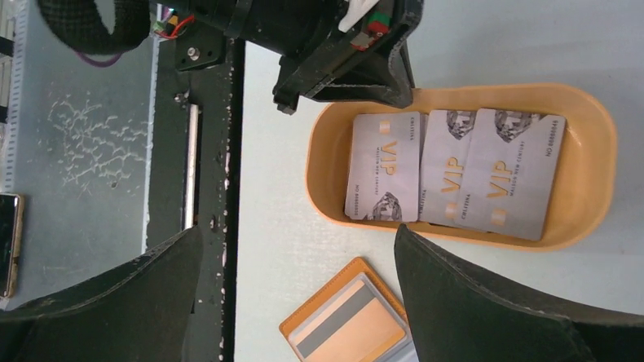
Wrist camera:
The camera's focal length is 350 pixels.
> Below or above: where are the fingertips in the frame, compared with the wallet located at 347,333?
Above
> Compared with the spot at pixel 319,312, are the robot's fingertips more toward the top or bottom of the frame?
Top
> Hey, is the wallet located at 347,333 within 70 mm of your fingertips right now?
No
